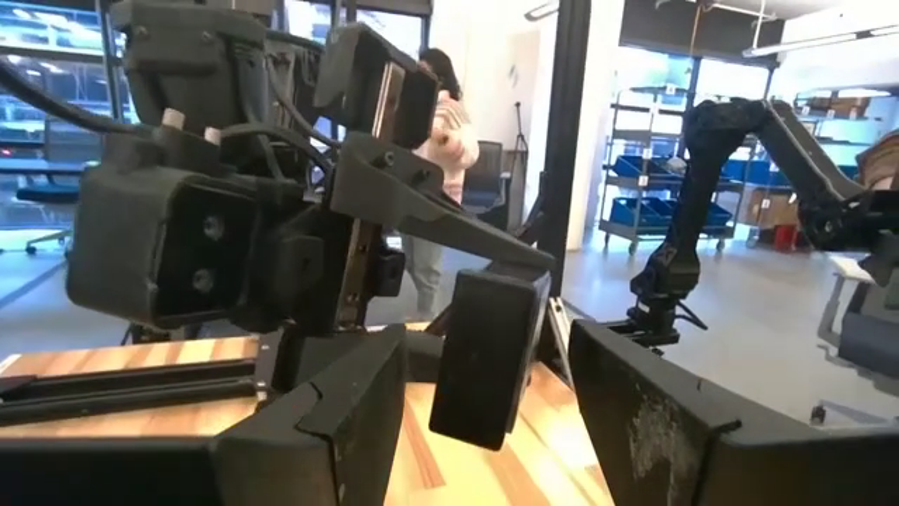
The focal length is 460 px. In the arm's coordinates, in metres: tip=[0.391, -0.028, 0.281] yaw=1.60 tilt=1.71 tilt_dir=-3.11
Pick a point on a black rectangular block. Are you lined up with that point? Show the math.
Black rectangular block: pixel (485, 356)
Spot straight below the gripper: (493, 357)
Gap right in the image ≈ -0.002 m
Gap up in the image ≈ 0.002 m
Image right, in the arm's axes = (cos(yaw), sin(yaw)) = (cos(1.60), sin(1.60)) = (-0.029, 1.000)
Image up, in the arm's axes = (-sin(yaw), cos(yaw)) = (-1.000, -0.029)
Move = gap right · image right + gap up · image up = -0.002 · (-0.029, 1.000) + 0.002 · (-1.000, -0.029) = (-0.002, -0.002) m
Target = tip + move = (0.391, -0.028) + (-0.002, -0.002) = (0.389, -0.030) m
Distance to move = √((-0.002)² + (-0.002)²) = 0.003 m
Lined up (within 0.02 m)? 0.003 < 0.02, so yes
